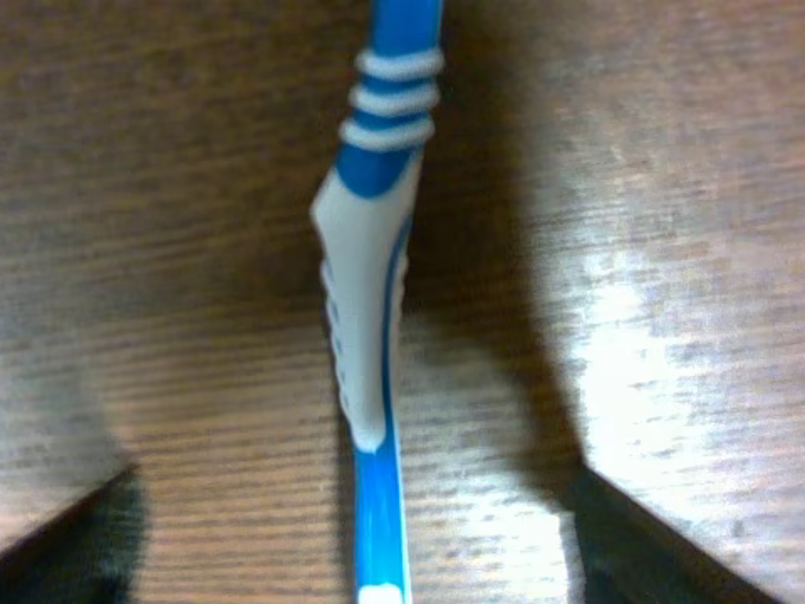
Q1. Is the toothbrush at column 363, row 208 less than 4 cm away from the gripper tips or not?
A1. no

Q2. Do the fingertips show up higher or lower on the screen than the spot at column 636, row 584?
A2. higher

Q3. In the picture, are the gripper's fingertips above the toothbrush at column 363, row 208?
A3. no

